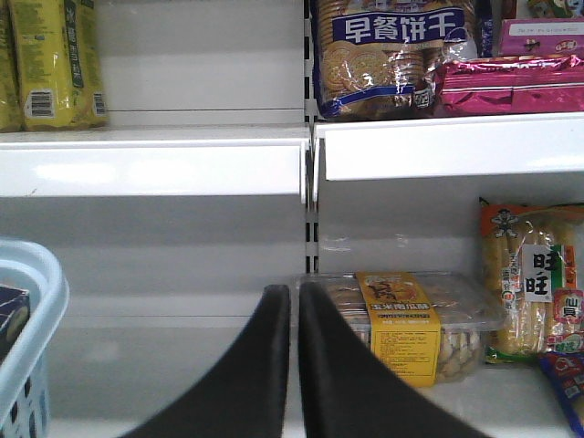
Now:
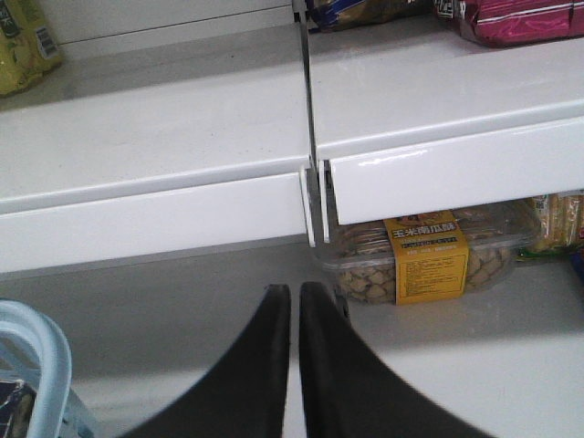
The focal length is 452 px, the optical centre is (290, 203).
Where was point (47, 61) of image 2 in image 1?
[96, 117]
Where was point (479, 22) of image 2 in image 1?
[444, 91]
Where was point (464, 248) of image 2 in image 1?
[436, 325]
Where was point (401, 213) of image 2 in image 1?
[374, 180]
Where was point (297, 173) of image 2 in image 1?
[299, 147]
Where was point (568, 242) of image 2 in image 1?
[536, 347]
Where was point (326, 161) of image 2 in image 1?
[321, 136]
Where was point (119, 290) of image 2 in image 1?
[91, 348]
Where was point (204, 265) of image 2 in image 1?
[182, 336]
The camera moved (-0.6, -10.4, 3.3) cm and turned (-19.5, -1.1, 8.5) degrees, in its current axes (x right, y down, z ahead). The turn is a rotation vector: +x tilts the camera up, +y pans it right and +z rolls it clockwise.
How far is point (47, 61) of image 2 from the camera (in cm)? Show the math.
In image 1: (96, 117)
Lens distortion: small
With the camera's turn undone = (96, 117) rotated by (19.5, 1.1, -8.5) degrees = (59, -24)
Parallax in y = -24 − 61 = -85 px
Pixels from centre = -24 − 203 = -227 px
Depth = (focal length × move down − pixels from centre × move ahead) / parallax = (452 × (-10.4) − (-227) × 3.3) / (-85) = (-4700.8 − (-749.1)) / (-85) = -3951.7 / (-85) = 46.5 cm
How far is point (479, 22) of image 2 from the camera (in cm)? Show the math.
In image 1: (444, 91)
Lens distortion: small
With the camera's turn undone = (444, 91) rotated by (19.5, 1.1, -8.5) degrees = (447, -125)
Parallax in y = -125 − 22 = -147 px
Pixels from centre = -125 − 203 = -328 px
Depth = (focal length × move down − pixels from centre × move ahead) / parallax = (452 × (-10.4) − (-328) × 3.3) / (-147) = (-4700.8 − (-1082.4)) / (-147) = -3618.4 / (-147) = 24.6 cm
